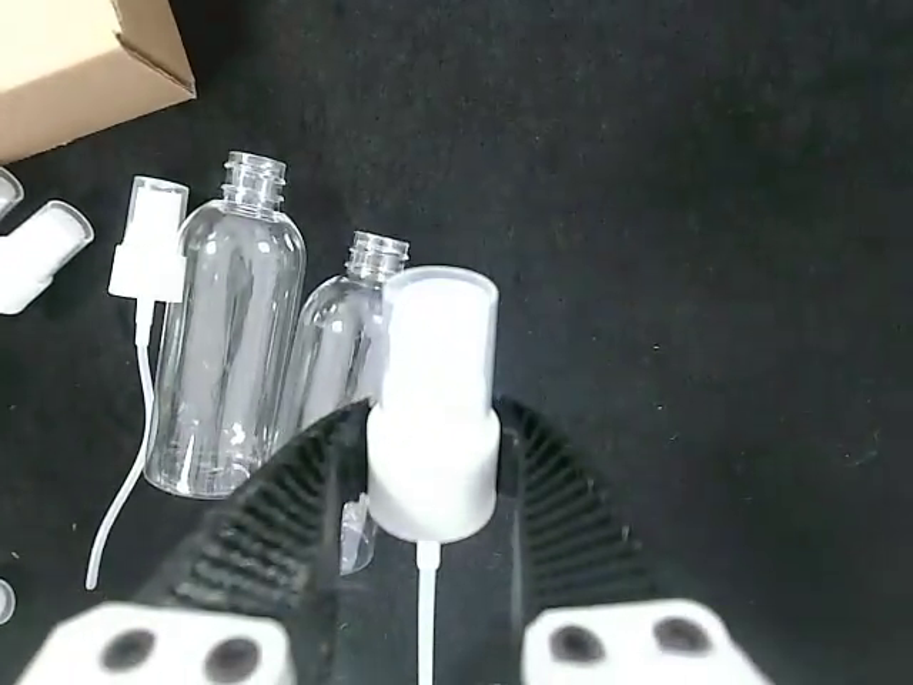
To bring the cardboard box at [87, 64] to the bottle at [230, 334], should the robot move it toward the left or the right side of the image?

right

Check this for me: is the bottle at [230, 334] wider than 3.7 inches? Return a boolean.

false

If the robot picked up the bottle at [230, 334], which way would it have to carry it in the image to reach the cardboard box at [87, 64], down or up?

up

